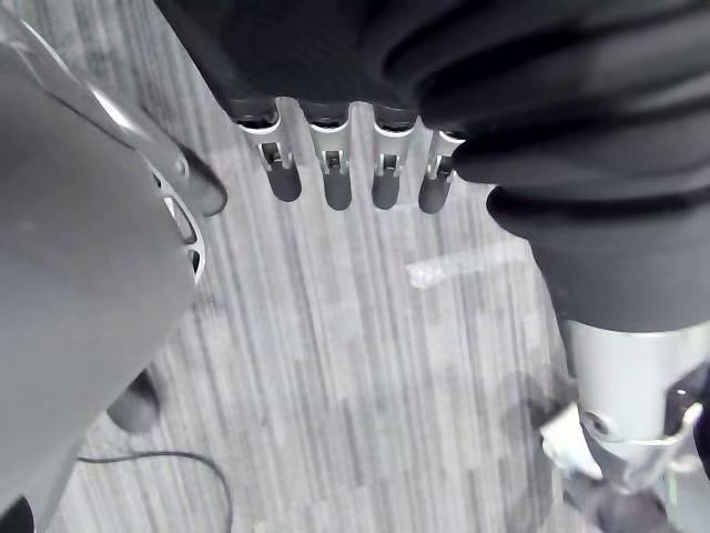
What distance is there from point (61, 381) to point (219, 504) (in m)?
0.612

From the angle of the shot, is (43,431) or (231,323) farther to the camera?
(231,323)

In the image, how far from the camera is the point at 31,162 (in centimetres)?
14.9

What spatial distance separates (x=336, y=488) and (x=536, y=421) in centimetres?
46.7

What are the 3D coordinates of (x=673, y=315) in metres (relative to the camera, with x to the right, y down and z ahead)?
(0.067, 0.009, 0.073)

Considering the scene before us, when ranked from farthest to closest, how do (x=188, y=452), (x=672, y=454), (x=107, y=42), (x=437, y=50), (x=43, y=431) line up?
(x=188, y=452) → (x=107, y=42) → (x=43, y=431) → (x=672, y=454) → (x=437, y=50)

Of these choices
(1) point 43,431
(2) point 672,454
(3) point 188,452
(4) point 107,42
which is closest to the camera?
(2) point 672,454

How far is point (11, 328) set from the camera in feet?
0.402

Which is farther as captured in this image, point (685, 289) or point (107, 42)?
point (107, 42)

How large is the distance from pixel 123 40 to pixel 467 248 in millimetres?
653

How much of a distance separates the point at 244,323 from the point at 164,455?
269 mm

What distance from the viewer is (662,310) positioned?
0.073 m

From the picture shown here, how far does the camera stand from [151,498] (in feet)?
1.932

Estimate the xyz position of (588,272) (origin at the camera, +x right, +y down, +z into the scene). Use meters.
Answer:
(0.046, -0.001, 0.069)

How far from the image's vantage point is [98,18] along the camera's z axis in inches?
18.87

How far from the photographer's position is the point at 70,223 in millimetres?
159

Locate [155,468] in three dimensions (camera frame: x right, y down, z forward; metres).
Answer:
(-0.365, 0.335, 0.584)

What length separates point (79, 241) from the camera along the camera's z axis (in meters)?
0.161

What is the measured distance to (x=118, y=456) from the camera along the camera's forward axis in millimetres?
572

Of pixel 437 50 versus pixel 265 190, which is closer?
pixel 437 50

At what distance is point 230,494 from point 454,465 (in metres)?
0.454

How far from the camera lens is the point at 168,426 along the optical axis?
1.901 feet
